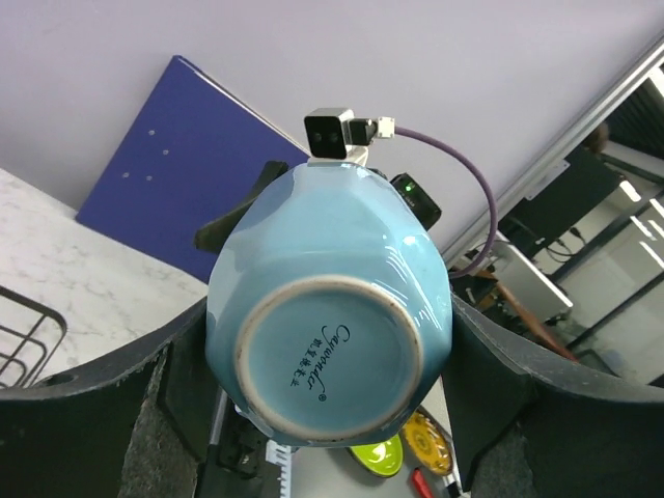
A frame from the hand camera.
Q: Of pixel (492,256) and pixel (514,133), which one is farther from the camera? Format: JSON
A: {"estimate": "pixel (492,256)"}
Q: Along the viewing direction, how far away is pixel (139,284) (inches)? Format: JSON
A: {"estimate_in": 26.1}
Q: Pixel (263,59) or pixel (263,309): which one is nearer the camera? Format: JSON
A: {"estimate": "pixel (263,309)"}
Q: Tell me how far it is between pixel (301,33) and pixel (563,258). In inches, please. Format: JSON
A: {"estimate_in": 174.5}
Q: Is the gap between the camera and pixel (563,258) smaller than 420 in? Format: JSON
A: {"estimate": true}
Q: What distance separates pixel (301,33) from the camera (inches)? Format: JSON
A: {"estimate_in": 25.9}
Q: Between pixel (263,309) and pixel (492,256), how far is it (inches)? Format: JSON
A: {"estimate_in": 42.6}
